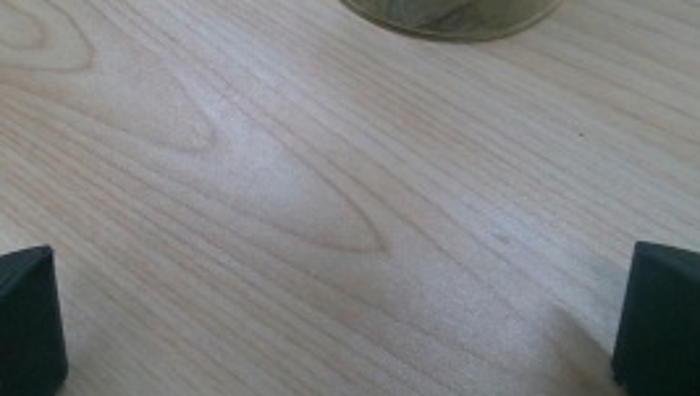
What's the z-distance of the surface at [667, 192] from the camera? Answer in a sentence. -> The depth is 0.119m.
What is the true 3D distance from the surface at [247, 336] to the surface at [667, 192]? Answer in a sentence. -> I'd say 0.086m.
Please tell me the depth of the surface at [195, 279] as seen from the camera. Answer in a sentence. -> It's roughly 0.100m from the lens.
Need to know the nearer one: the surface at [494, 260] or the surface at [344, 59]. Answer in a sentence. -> The surface at [494, 260] is closer to the camera.
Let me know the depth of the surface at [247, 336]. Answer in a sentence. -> The depth is 0.096m.
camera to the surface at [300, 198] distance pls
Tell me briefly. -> Depth: 0.110m.
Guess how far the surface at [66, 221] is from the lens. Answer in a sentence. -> I'd estimate 0.103m.
